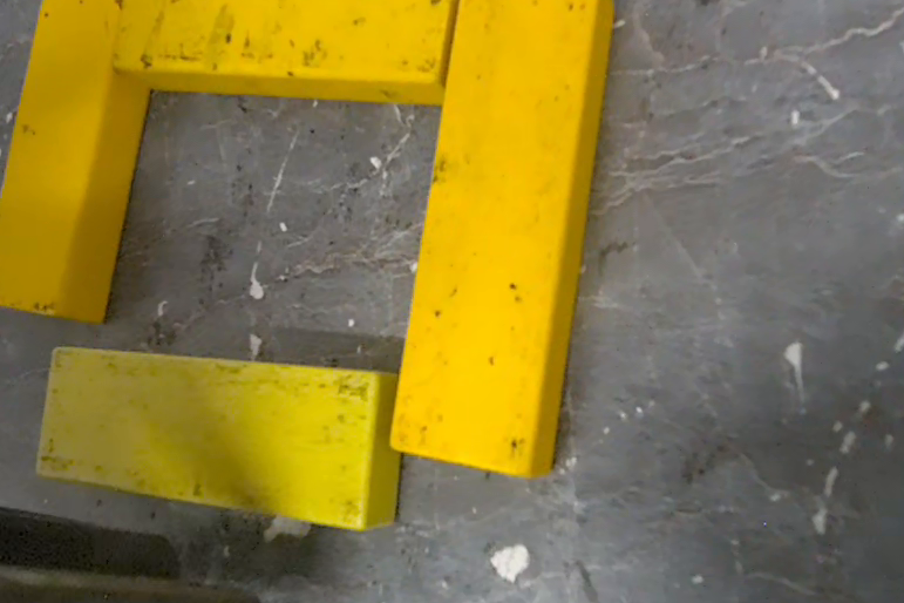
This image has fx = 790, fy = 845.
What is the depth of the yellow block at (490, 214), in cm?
15.2
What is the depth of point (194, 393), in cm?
16.8
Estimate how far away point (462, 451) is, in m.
0.143
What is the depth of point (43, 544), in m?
0.154
